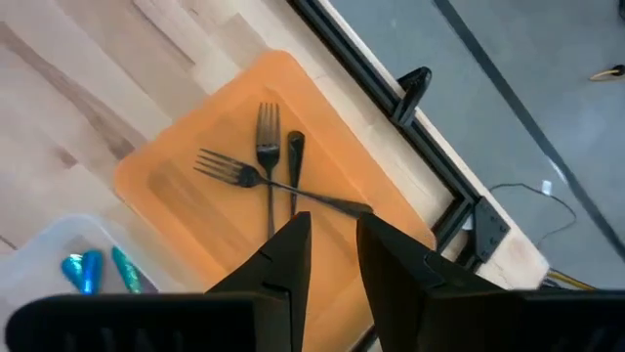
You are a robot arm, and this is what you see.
Q: If this photo were rotated a full 360 degrees, would the slim dark handle near column 342, row 205 end up to the left or right of the thin dark fork near column 220, row 166?
1: right
2: left
A: 1
Q: If a robot that mixes up left and right were told to grab the one on the left in this view, which of the slim dark handle near column 342, row 205 or the thin dark fork near column 220, row 166 would it grab?
1: the slim dark handle
2: the thin dark fork
A: 1
